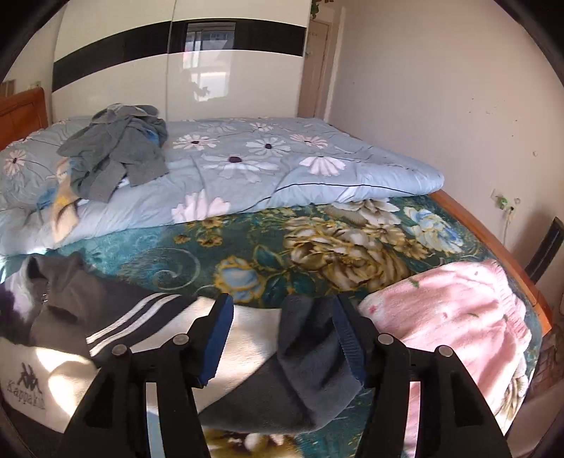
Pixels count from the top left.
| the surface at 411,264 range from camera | 14.1 inches |
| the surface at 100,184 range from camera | 13.1 inches |
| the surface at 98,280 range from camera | 9.5 inches |
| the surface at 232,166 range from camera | 18.8 inches |
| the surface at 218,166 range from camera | 18.6 inches |
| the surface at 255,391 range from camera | 7.0 inches |
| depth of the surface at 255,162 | 20.0 inches |
